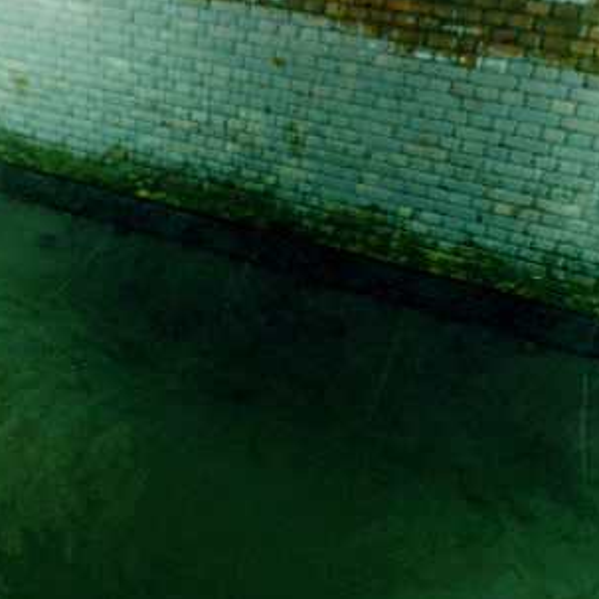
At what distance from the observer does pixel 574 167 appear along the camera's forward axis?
165 inches

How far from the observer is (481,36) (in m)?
4.00

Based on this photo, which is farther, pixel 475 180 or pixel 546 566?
pixel 475 180

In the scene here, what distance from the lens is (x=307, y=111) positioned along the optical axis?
14.9 feet

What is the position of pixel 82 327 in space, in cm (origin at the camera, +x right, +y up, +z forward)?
(-154, -18, 440)

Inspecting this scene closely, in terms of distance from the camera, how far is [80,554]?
2982mm

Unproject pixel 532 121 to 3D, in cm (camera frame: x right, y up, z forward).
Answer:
(151, 118, 414)

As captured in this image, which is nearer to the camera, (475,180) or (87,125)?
(475,180)

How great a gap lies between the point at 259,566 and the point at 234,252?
2588 mm

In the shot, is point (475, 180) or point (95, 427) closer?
point (95, 427)

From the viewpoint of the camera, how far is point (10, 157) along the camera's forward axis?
5.49 m

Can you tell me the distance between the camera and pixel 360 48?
424cm

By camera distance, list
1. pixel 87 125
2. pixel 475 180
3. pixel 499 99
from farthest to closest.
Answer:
pixel 87 125 > pixel 475 180 > pixel 499 99

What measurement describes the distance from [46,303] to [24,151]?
170cm

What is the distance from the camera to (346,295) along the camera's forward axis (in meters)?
4.79

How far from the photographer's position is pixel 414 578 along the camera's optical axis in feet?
10.6

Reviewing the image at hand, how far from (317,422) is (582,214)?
2.23 meters

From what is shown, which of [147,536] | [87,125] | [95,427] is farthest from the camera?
[87,125]

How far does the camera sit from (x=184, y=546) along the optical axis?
3.13m

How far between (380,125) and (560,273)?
1.62m

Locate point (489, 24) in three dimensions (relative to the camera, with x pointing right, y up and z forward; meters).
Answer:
(1.19, 1.76, 3.96)

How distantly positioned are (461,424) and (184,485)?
1.76 meters

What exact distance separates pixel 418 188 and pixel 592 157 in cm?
112
